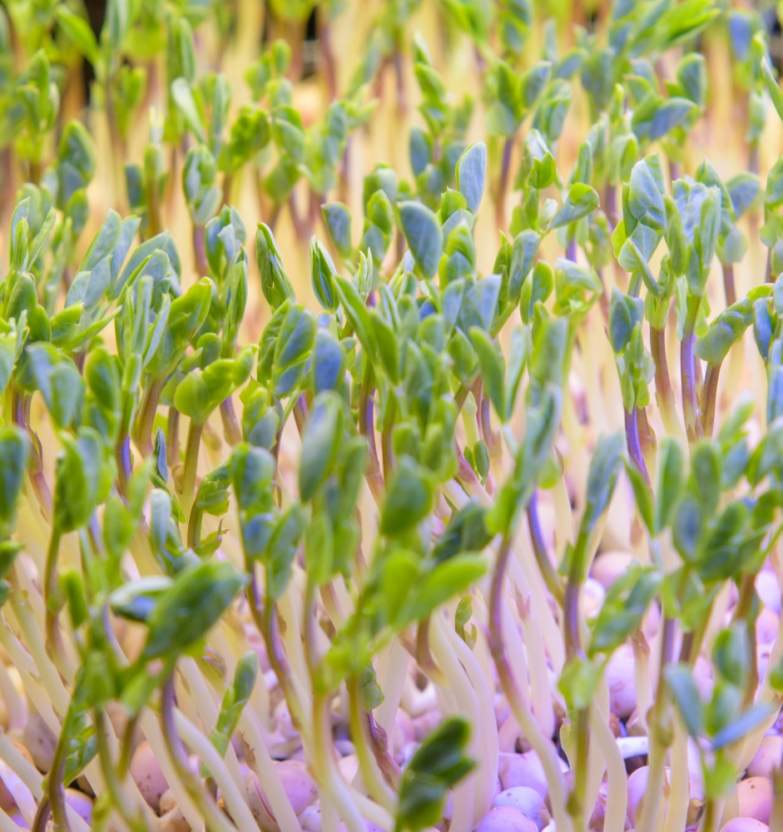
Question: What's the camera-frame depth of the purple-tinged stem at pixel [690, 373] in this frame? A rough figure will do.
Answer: 13 cm.

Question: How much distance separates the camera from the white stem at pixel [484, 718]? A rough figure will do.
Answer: The depth is 12 cm.

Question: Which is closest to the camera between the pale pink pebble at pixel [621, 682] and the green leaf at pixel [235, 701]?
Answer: Pretty sure it's the green leaf.

